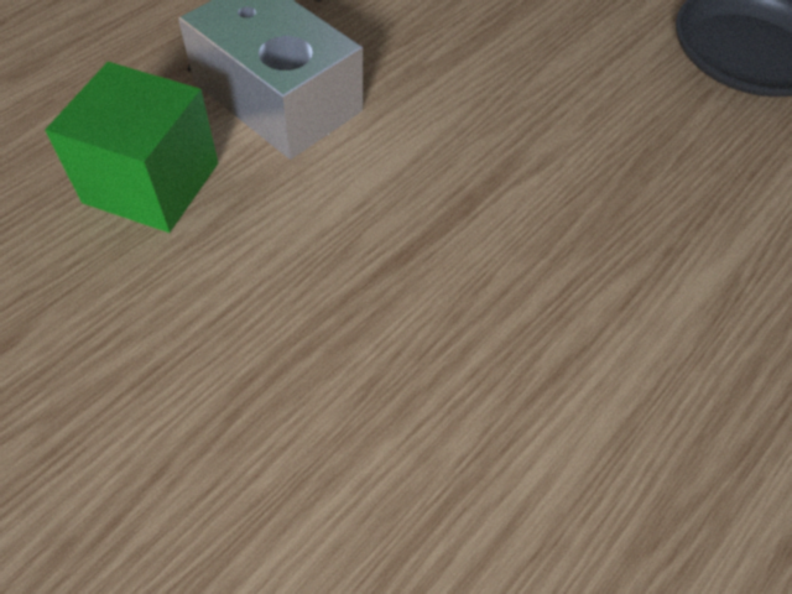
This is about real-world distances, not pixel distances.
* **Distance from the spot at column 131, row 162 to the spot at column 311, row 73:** 7.9 centimetres
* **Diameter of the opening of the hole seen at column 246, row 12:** 0.8 centimetres
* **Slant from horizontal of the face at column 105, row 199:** 90°
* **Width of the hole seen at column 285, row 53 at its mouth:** 2.1 centimetres
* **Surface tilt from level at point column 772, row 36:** 0°
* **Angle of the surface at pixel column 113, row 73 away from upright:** 90°
